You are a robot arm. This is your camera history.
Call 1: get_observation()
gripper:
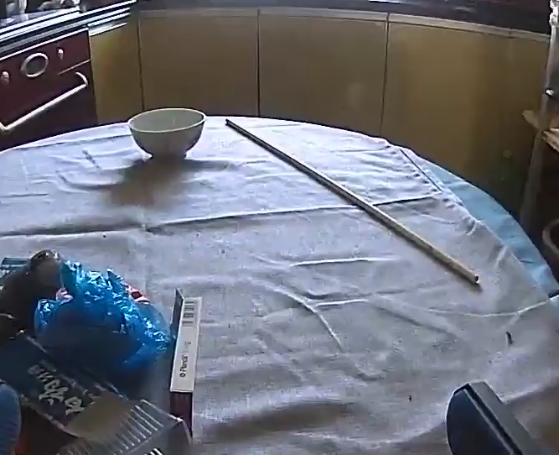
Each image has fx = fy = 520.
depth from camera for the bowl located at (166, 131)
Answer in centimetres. 71.1 cm or so.
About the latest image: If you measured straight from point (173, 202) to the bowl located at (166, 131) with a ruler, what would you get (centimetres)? Just about 13.2 cm.
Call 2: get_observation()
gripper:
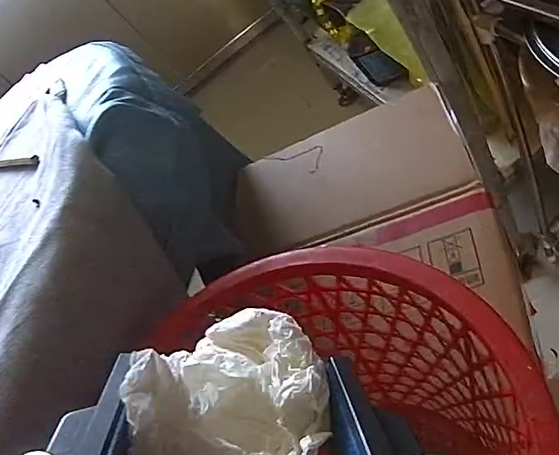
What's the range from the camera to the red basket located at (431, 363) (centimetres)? Approximately 24.6 cm.
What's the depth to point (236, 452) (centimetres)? Somewhere near 9.3 cm.
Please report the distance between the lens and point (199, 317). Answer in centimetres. Roughly 27.0 cm from the viewpoint.
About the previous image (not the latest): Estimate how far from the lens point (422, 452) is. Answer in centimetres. Approximately 31.8 cm.
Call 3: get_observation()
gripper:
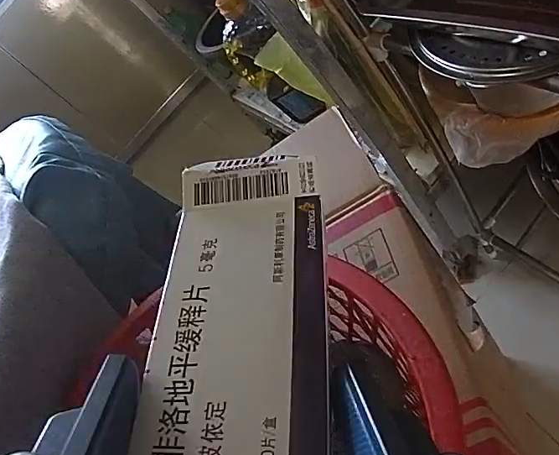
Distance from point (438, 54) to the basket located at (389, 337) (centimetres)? About 30.0 cm, straight-line.
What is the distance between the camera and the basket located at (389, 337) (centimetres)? The camera is 20.0 cm from the basket located at (389, 337).
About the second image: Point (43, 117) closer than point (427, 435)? No
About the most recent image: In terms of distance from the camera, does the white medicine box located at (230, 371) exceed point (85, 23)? No
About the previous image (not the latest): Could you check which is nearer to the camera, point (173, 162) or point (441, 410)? Pretty sure it's point (441, 410).
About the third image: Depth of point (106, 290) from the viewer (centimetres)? The camera is 33.7 cm from point (106, 290).
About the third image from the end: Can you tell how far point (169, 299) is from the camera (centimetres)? Close to 46.8 cm.
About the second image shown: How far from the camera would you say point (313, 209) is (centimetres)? It's roughly 45.8 cm from the lens.
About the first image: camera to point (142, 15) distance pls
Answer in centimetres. 166.3 cm.
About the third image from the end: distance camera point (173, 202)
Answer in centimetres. 63.7 cm or so.
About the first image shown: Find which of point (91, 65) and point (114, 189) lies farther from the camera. My answer is point (91, 65).
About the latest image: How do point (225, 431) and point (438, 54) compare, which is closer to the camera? Closer: point (225, 431)
